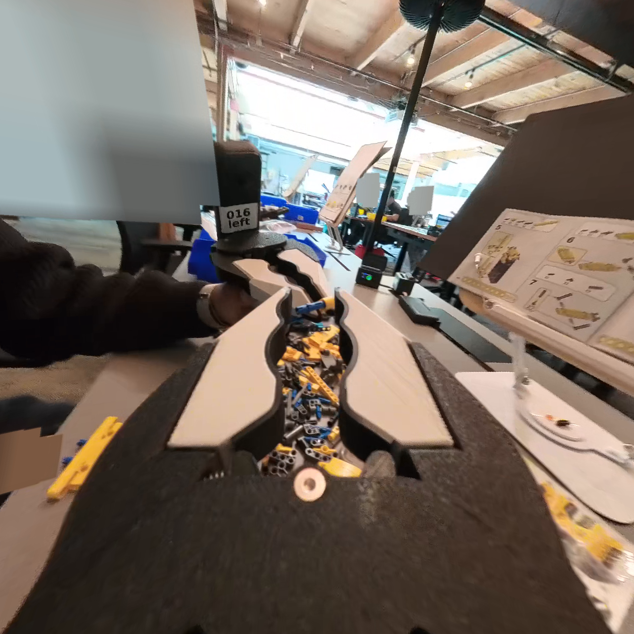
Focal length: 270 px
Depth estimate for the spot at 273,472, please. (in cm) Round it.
23 centimeters

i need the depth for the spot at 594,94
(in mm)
4203 millimeters

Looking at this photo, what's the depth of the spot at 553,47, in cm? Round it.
324 centimeters

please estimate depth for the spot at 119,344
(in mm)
344 millimeters

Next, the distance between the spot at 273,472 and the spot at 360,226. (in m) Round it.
4.96 meters

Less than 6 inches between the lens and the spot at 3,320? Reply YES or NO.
NO

